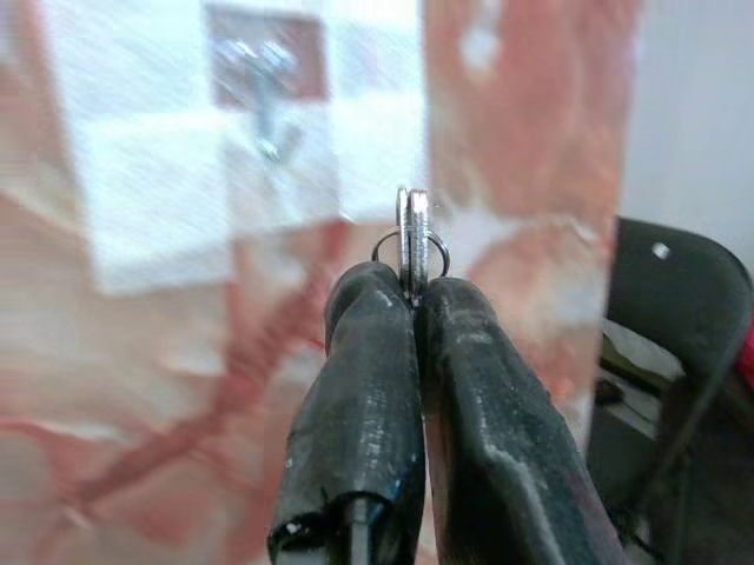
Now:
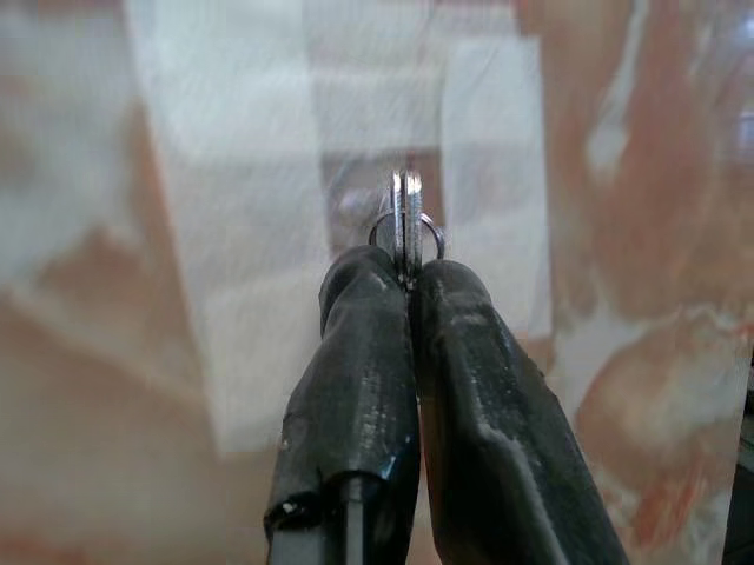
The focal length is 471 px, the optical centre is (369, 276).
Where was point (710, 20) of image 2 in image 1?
out of view
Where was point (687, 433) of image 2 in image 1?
[554, 332]
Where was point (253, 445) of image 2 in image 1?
[136, 287]
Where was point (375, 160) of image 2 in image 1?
[259, 17]
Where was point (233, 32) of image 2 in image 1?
out of view
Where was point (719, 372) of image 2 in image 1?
[581, 279]
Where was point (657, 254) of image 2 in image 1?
[527, 160]
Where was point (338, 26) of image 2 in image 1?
out of view
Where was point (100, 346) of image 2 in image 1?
out of view
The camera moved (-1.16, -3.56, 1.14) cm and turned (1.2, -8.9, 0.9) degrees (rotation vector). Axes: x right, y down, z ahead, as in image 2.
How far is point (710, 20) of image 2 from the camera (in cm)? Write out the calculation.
Same point in image 1: out of view, so can't triangulate
Depth by eye ≈ 15.1 cm
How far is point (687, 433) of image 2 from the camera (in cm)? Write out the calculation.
Same point in image 1: (554, 332)
Lens distortion: small
Without the rotation = (554, 332) rotated by (-1.2, 8.9, -0.9) degrees = (646, 343)
Parallax in y = 343 - 433 = -90 px
Pixels from centre = 343 - 276 = 67 px
Depth = (focal length * move down - pixels from centre * move ahead) / parallax = (471 * (-3.56) - 67 * 1.14) / (-90) = (-1676.76 - 76.38) / (-90) = -1753.14 / (-90) = 19.5 cm
